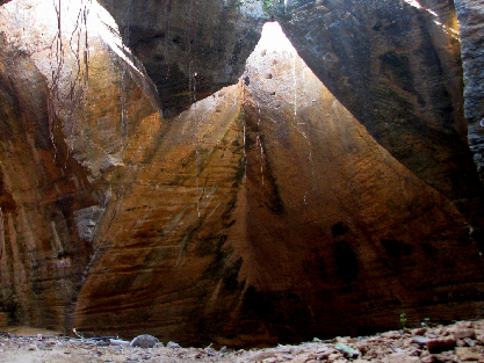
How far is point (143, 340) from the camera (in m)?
4.625
